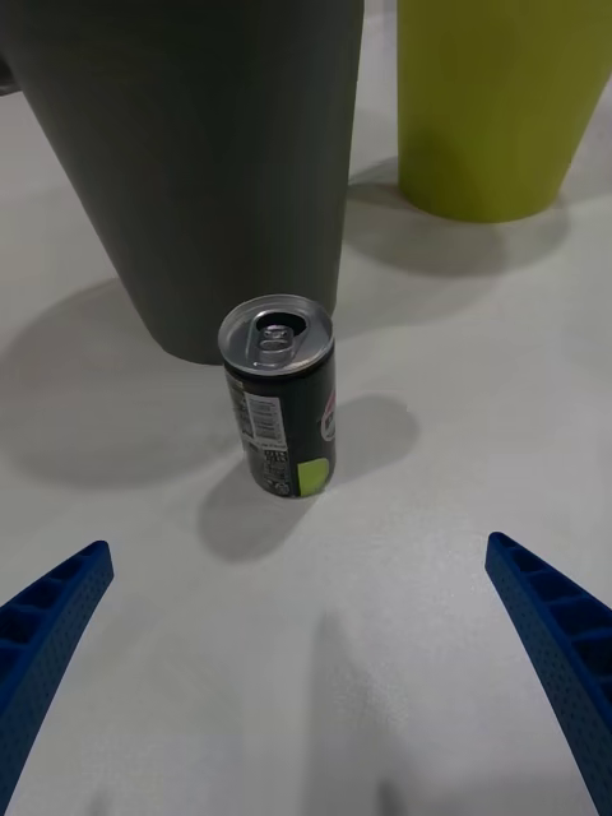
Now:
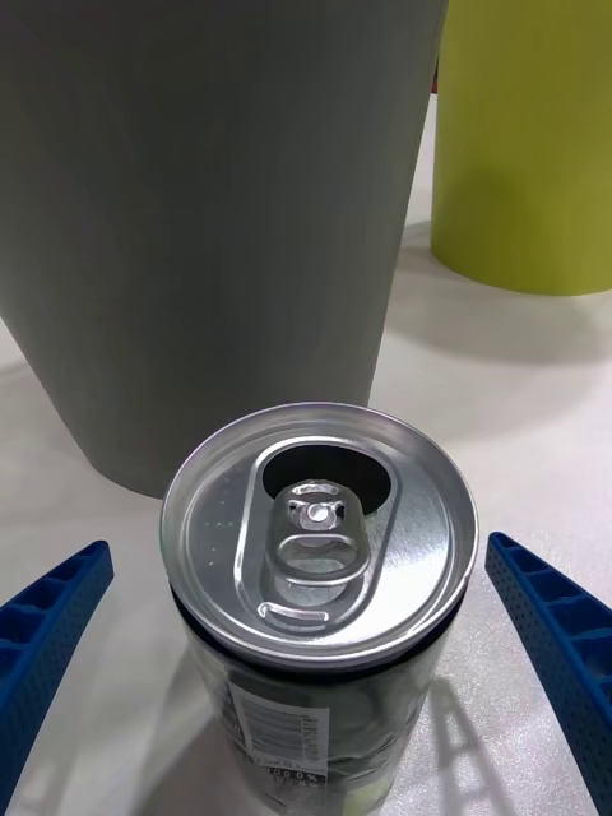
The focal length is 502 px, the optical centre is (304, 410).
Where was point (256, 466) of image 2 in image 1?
[253, 320]
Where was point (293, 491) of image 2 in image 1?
[267, 328]
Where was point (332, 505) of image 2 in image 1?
[282, 332]
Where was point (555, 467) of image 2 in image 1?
[448, 342]
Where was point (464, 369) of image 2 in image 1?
[405, 280]
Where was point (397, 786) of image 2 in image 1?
[330, 485]
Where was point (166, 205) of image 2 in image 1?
[208, 202]
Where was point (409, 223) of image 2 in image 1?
[386, 162]
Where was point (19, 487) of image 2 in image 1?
[120, 361]
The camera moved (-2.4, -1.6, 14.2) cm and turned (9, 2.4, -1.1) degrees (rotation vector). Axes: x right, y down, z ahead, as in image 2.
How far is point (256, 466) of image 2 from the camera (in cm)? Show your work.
Same point in image 1: (253, 320)
Lens distortion: small
Corrected for the turn = (253, 320) rotated by (-9, -2.4, 1.1) degrees = (234, 398)
Parallax in y = 398 - 466 = -68 px
Pixels from centre = 398 - 410 = -12 px
Depth = (focal length * move down - pixels from centre * move ahead) / parallax = (502 * (-1.6) - (-12) * 14.2) / (-68) = (-803.2 - (-170.4)) / (-68) = -632.8 / (-68) = 9.3 cm
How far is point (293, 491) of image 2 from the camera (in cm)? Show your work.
Same point in image 1: (267, 328)
Lens distortion: small
Corrected for the turn = (267, 328) rotated by (-9, -2.4, 1.1) degrees = (247, 407)
Parallax in y = 407 - 491 = -84 px
Pixels from centre = 407 - 410 = -3 px
Depth = (focal length * move down - pixels from centre * move ahead) / parallax = (502 * (-1.6) - (-3) * 14.2) / (-84) = (-803.2 - (-42.6)) / (-84) = -760.6 / (-84) = 9.1 cm
